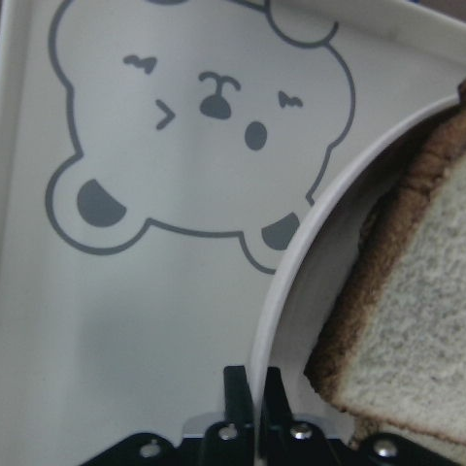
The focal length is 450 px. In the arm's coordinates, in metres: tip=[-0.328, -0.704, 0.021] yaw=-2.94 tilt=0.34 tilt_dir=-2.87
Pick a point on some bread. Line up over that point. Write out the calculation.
Bread: pixel (418, 353)
Where the gripper would land: (229, 374)
Gap right in the image ≈ 0.045 m
Gap up in the image ≈ 0.019 m
Image right, in the arm's axes = (cos(yaw), sin(yaw)) = (cos(-2.94), sin(-2.94)) = (-0.980, -0.200)
Image up, in the arm's axes = (-sin(yaw), cos(yaw)) = (0.200, -0.980)
Move = gap right × image right + gap up × image up = 0.045 × (-0.980, -0.200) + 0.019 × (0.200, -0.980) = (-0.040, -0.028) m
Target = tip + move = (-0.328, -0.704) + (-0.040, -0.028) = (-0.368, -0.732) m
Distance to move = √((-0.040)² + (-0.028)²) = 0.049 m
Lined up already (within 0.02 m)? 0.049 ≥ 0.02, so no
